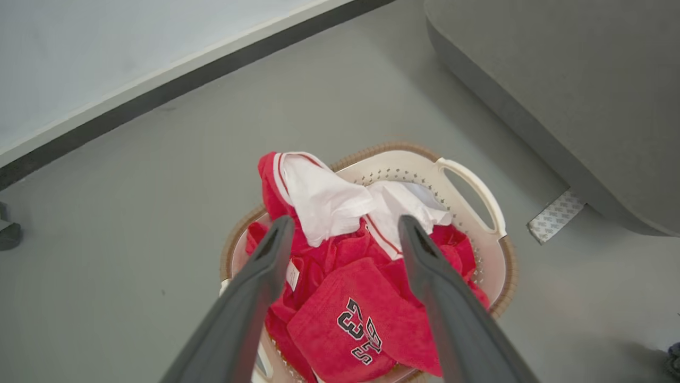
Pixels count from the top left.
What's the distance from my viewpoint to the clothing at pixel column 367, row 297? About 0.271 m.
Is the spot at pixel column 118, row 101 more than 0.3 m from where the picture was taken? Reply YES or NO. YES.
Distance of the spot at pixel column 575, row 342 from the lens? About 0.383 m.
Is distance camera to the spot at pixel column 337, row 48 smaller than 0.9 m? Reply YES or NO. YES.
